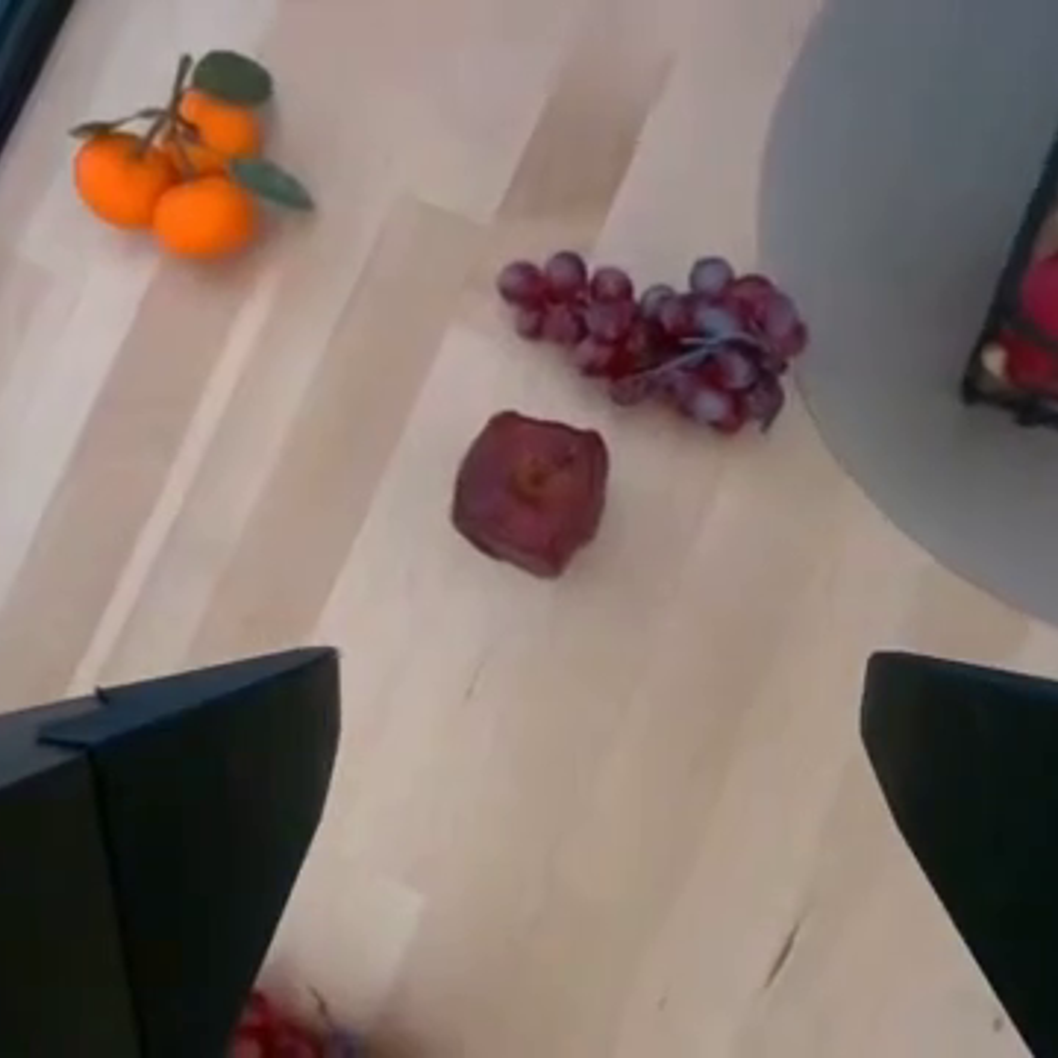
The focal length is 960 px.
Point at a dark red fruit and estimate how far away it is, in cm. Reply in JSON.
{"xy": [533, 489], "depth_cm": 34.9}
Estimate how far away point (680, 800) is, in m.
0.398
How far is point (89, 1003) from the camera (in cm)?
6.2
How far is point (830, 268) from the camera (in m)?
0.423
